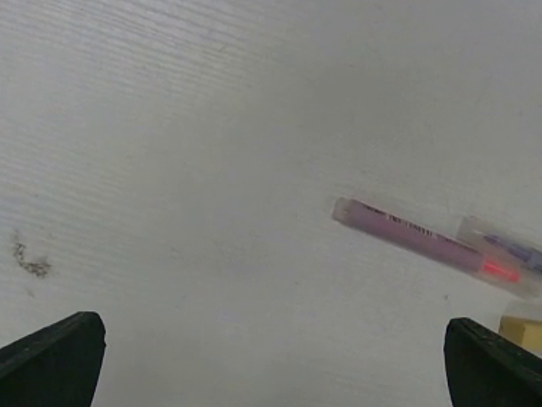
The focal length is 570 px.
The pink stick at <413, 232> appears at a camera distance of 27cm.
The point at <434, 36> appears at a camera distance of 28cm.
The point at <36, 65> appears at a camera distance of 25cm.
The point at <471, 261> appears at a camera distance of 28cm.
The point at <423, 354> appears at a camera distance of 28cm.
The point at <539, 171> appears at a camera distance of 29cm.
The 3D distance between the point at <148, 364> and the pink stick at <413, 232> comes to 14cm.
